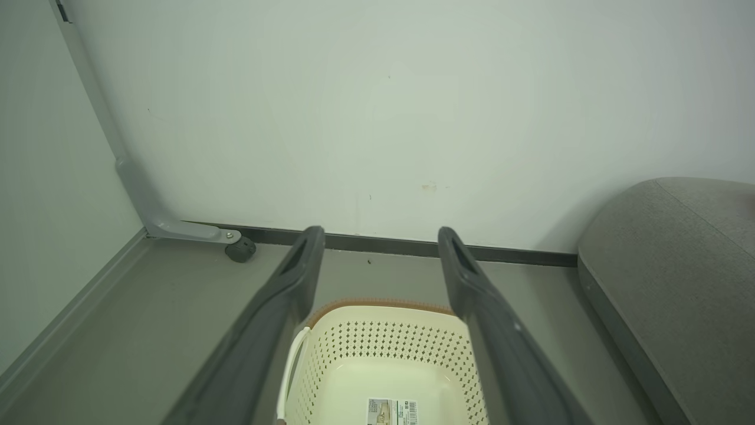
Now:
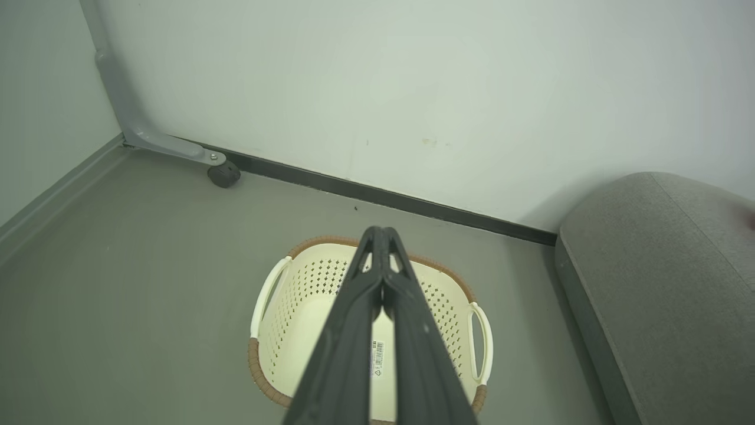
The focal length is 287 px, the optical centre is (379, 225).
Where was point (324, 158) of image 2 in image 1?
[331, 219]
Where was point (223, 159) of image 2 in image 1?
[238, 236]
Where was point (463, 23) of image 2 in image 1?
[437, 81]
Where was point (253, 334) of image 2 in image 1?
[280, 415]
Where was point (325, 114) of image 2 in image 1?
[326, 180]
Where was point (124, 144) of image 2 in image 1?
[147, 236]
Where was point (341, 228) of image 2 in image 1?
[358, 288]
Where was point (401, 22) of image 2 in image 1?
[381, 91]
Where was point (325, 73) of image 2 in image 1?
[320, 145]
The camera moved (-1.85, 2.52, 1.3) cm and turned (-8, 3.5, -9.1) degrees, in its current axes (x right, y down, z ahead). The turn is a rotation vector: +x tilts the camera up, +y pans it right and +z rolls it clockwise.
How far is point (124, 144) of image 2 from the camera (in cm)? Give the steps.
In image 1: (147, 236)
Lens distortion: too large to triangulate
Depth ≈ 59.6 cm
